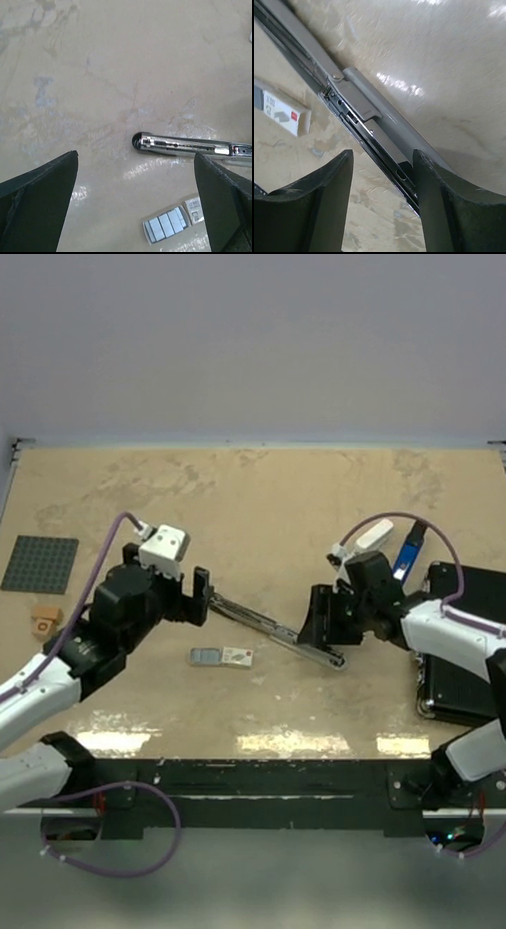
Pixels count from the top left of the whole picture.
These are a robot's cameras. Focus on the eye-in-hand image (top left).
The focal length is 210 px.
Aligning the TCP with the grey tray at <165, 223> requires a shift to the right.
